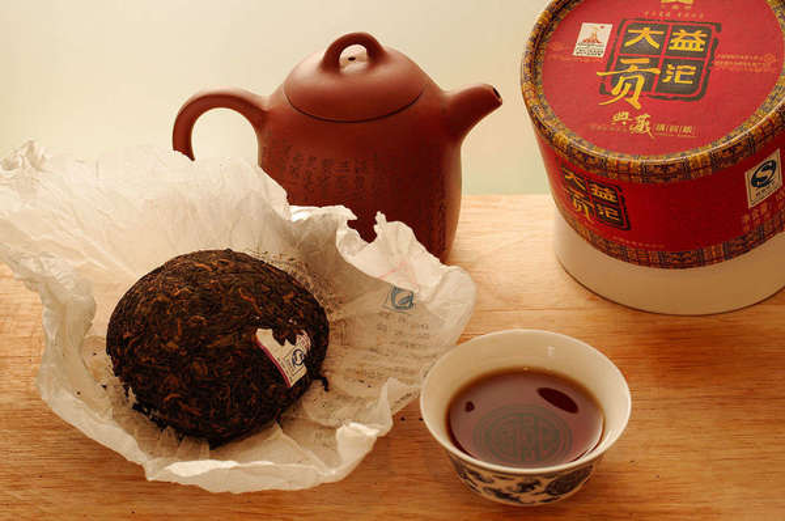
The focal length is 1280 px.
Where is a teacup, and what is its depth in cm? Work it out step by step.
Position in the image: (533, 359)
Edges: (420, 406), (629, 411)
Size in pixels = sqrt((629 - 420)**2 + (411 - 406)**2) = 209 px
Actual size ~ 7.9 cm
Distance from the camera = focal length * actual size / size in pixels = 1280 * 7.9 / 209 = 48.4 cm
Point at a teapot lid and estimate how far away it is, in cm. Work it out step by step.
Position in the image: (353, 81)
Edges: (284, 88), (424, 75)
Size in pixels = sqrt((424 - 284)**2 + (88 - 75)**2) = 141 px
Actual size ~ 6.0 cm
Distance from the camera = focal length * actual size / size in pixels = 1280 * 6.0 / 141 = 54.5 cm
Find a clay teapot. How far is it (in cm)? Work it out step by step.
Position in the image: (361, 135)
Edges: (194, 96), (458, 161)
Size in pixels = sqrt((458 - 194)**2 + (161 - 96)**2) = 272 px
Actual size ~ 11.6 cm
Distance from the camera = focal length * actual size / size in pixels = 1280 * 11.6 / 272 = 54.6 cm
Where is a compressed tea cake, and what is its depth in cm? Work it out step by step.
Position in the image: (216, 344)
Edges: (106, 350), (326, 337)
Size in pixels = sqrt((326 - 106)**2 + (350 - 337)**2) = 220 px
Actual size ~ 8.2 cm
Distance from the camera = focal length * actual size / size in pixels = 1280 * 8.2 / 220 = 47.7 cm
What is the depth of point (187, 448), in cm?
48.5
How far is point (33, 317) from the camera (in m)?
0.576
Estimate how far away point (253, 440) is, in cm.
49.1
